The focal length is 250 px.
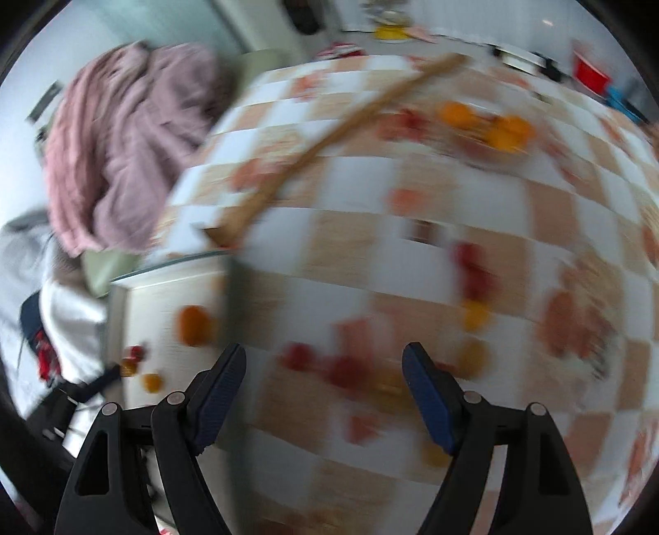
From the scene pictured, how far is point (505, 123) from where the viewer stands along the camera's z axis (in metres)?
0.155

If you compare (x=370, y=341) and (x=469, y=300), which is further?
(x=370, y=341)

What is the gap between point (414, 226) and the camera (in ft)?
0.623

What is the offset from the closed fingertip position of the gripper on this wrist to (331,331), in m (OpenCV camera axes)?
(0.005, 0.001, 0.057)

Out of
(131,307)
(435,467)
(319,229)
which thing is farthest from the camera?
(131,307)

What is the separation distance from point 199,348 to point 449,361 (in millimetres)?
211

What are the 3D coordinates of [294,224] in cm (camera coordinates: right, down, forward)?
(-2.6, -5.2, 22.7)

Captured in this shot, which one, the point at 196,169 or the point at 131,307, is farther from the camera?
the point at 196,169

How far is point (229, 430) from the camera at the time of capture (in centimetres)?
16.4

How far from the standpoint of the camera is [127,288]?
26.6 centimetres

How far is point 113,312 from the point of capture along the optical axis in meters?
0.244

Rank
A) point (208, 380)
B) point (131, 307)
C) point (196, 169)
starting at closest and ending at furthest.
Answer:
point (208, 380)
point (131, 307)
point (196, 169)

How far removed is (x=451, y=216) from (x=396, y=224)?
47mm

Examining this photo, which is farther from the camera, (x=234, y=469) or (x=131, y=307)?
(x=131, y=307)

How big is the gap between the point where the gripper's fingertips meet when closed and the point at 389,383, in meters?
0.065

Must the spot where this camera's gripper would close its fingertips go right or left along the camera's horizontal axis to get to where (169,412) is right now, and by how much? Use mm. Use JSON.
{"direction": "left", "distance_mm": 51}

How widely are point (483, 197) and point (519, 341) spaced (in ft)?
0.398

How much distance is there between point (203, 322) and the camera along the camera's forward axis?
19.5cm

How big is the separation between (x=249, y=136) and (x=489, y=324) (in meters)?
0.349

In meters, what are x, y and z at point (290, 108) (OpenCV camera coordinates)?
(-0.046, -0.240, 0.293)

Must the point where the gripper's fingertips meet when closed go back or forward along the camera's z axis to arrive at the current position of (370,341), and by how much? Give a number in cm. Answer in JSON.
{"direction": "forward", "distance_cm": 4.6}

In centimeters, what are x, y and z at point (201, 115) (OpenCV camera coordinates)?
(-27.4, -37.2, 43.0)

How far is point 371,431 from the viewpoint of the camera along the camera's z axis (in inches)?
6.08

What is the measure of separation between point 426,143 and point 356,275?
0.502 feet

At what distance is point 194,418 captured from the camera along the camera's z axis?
0.210ft

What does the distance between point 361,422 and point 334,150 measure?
0.253m

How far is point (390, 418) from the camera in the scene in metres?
0.153
